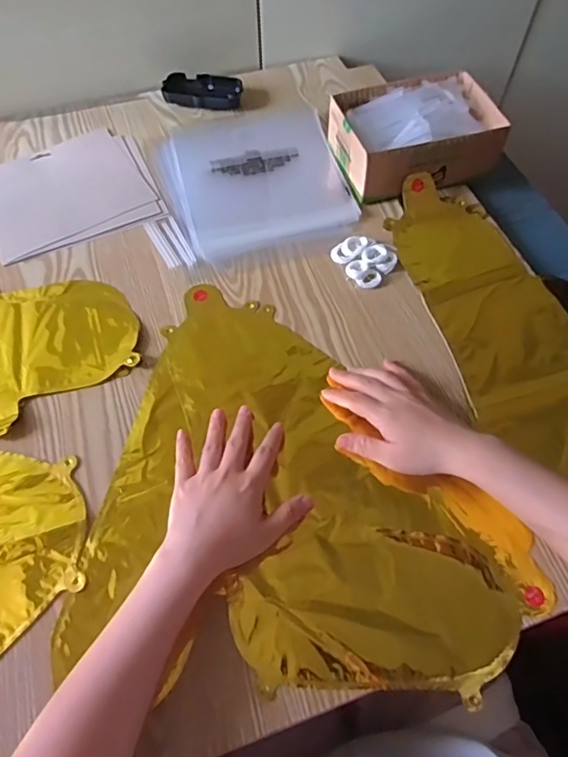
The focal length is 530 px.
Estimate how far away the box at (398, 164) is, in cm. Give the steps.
Edge pixels: (335, 158), (509, 120)
Physical size across the view: about 21.7 cm
Size in pixels = sqrt((509 - 335)^2 + (158 - 120)^2) = 178 px
Distance from the camera = focal length * physical size / size in pixels = 530 * 21.7 / 178 = 64.6 cm
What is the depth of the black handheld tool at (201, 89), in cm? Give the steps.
Edge pixels: (161, 87), (241, 96)
Physical size across the view: about 11.3 cm
Size in pixels = sqrt((241 - 161)^2 + (96 - 87)^2) = 81 px
Distance from the camera = focal length * physical size / size in pixels = 530 * 11.3 / 81 = 73.9 cm
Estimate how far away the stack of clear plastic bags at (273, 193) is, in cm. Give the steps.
Edge pixels: (171, 204), (335, 159)
Physical size across the view: about 21.5 cm
Size in pixels = sqrt((335 - 171)^2 + (204 - 159)^2) = 170 px
Distance from the camera = focal length * physical size / size in pixels = 530 * 21.5 / 170 = 67.0 cm
